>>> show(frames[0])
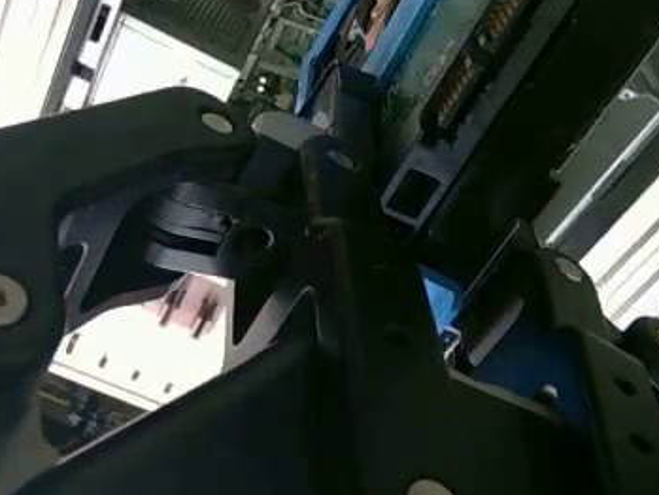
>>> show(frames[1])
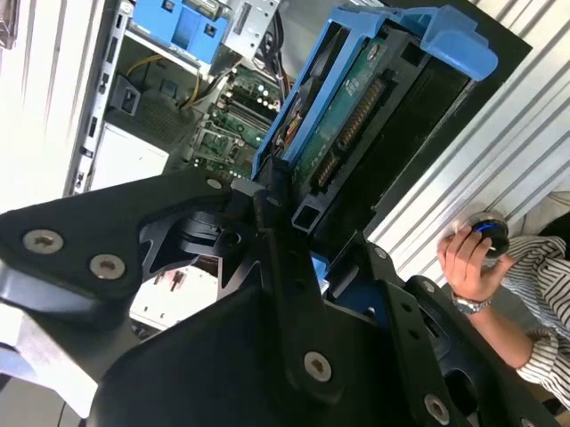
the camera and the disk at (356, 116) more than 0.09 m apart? Yes.
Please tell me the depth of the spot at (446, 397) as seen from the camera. About 0.075 m.
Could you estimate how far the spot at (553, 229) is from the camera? About 0.840 m.
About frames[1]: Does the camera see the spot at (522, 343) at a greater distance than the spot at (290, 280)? Yes.
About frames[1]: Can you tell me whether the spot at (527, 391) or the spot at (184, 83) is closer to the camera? The spot at (527, 391).
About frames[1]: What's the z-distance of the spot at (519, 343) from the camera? About 0.750 m.
